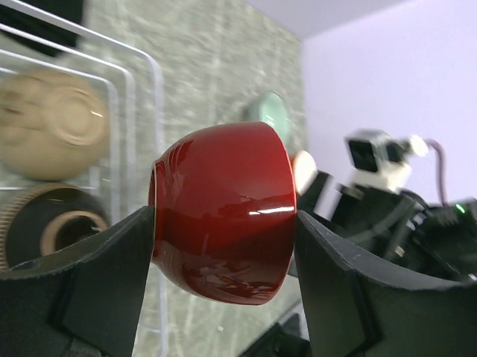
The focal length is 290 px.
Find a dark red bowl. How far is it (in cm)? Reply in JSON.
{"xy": [222, 197], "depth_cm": 13.6}
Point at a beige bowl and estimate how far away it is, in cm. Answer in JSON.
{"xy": [54, 117], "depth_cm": 24.5}
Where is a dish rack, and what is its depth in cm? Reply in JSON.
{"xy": [103, 182], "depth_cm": 35.9}
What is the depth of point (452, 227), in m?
0.284
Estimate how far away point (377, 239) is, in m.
0.255
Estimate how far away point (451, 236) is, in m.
0.284
